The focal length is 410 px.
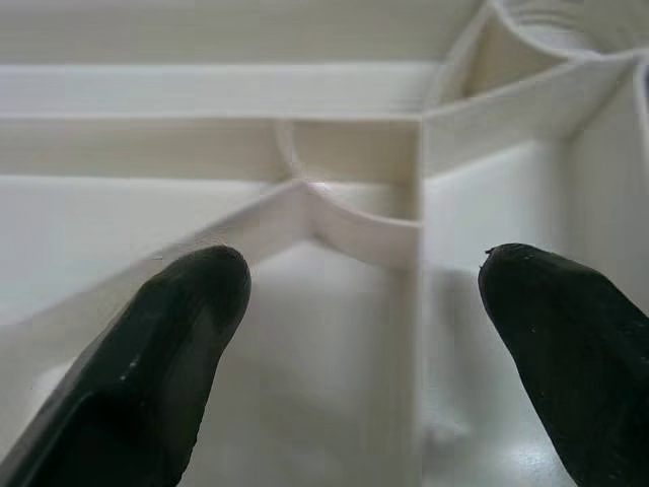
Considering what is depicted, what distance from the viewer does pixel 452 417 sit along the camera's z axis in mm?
98

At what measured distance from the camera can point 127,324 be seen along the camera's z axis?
0.063 metres

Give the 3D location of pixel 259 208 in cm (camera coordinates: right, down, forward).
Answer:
(-1.9, -1.0, 11.2)

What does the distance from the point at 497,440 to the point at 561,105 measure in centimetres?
9.3

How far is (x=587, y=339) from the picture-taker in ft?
0.200

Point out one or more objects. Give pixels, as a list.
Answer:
- round socket ring (346, 218)

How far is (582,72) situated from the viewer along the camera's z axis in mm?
108

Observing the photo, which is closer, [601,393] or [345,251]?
[601,393]

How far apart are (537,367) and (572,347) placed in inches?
0.55

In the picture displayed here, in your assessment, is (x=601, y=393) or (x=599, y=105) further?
(x=599, y=105)

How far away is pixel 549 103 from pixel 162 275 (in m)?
0.112

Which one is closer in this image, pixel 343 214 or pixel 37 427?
pixel 37 427

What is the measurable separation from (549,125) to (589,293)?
0.077 metres

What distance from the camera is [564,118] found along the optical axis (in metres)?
0.123

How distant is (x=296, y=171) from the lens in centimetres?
11.7

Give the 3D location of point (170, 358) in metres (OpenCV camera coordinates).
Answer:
(-0.024, 0.017, 0.062)

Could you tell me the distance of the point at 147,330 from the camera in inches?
2.44

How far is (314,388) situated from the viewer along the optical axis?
0.357ft
